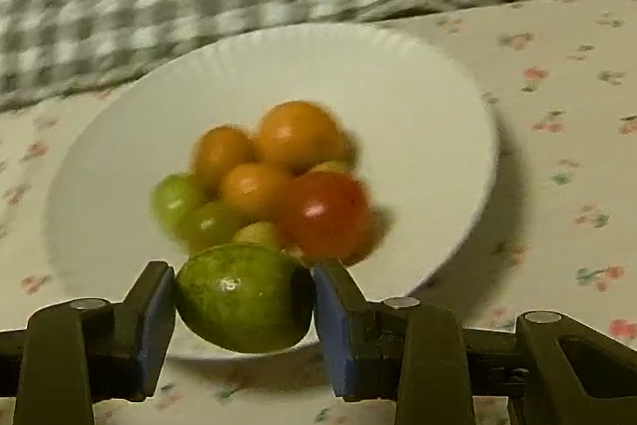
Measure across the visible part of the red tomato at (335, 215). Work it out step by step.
True span ≈ 3.9 cm
Edge pixels: (274, 215), (370, 215)
Span in pixels = 370 - 274 = 96 px
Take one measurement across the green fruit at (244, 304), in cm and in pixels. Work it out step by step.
True span ≈ 2.3 cm
Edge pixels: (244, 243), (244, 352)
Span in pixels = 352 - 243 = 109 px
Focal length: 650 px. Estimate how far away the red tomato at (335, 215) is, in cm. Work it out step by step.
Distance from the camera = focal length × true span / span in pixels = 650 × 3.9 / 96 = 26.4 cm
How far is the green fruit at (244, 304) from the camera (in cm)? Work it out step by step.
Distance from the camera = focal length × true span / span in pixels = 650 × 2.3 / 109 = 13.7 cm
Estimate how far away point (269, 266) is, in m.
0.131
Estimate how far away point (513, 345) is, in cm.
8.7
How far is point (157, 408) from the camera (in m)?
0.246
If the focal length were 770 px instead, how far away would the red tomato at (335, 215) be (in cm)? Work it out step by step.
Distance from the camera = focal length × true span / span in pixels = 770 × 3.9 / 96 = 31.3 cm
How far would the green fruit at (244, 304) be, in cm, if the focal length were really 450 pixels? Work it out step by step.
Distance from the camera = focal length × true span / span in pixels = 450 × 2.3 / 109 = 9.5 cm
